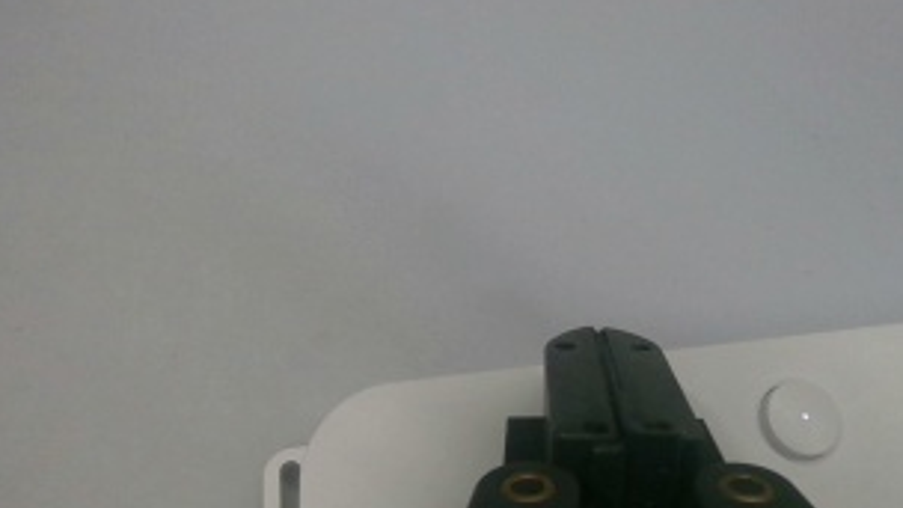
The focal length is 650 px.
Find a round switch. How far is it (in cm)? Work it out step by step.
Pixel: (800, 408)
Edges: (761, 420), (839, 420)
Size in pixels = 839 - 761 = 78 px
Actual size ≈ 1.5 cm
Depth = focal length × actual size / size in pixels = 650 × 1.5 / 78 = 12.5 cm
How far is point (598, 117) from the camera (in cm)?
19.0
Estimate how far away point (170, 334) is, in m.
0.149
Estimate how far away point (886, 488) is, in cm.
11.8
